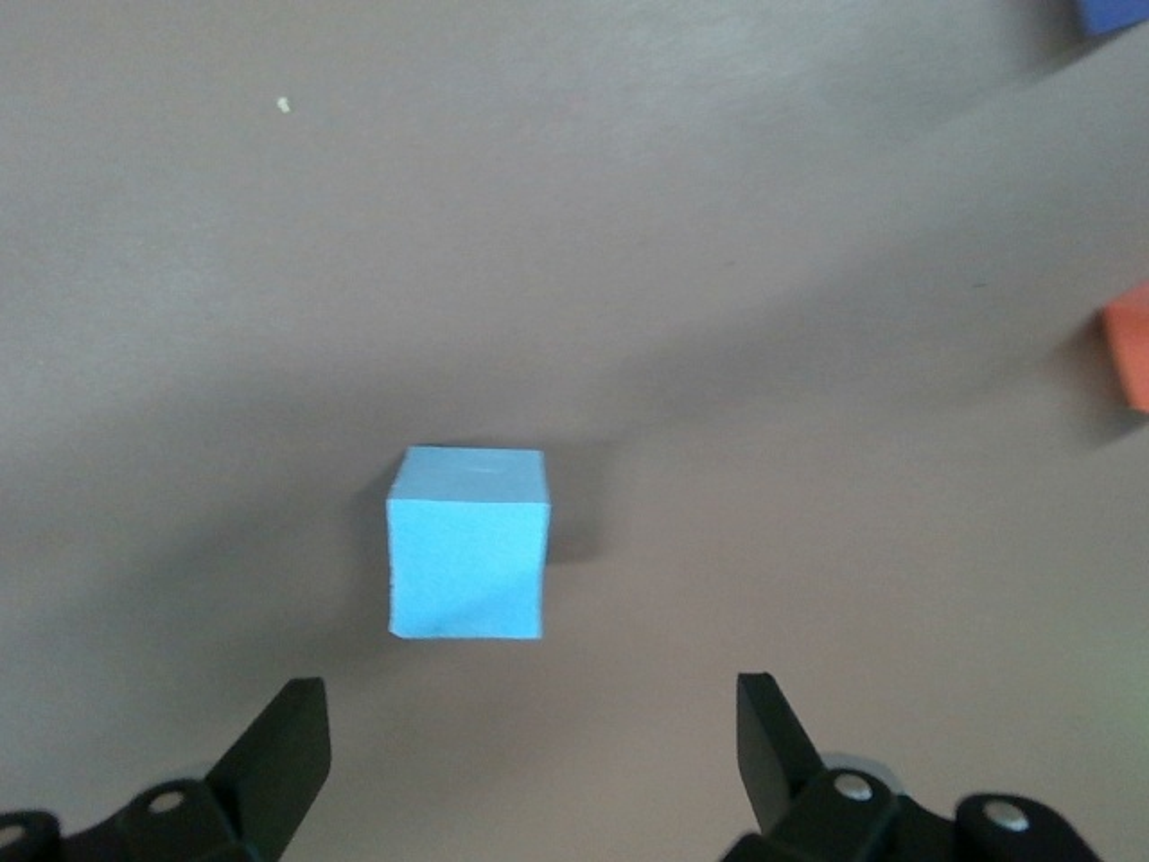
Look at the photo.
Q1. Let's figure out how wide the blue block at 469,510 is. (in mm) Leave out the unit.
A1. 57

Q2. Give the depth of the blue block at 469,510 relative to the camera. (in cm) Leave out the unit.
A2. 25.4

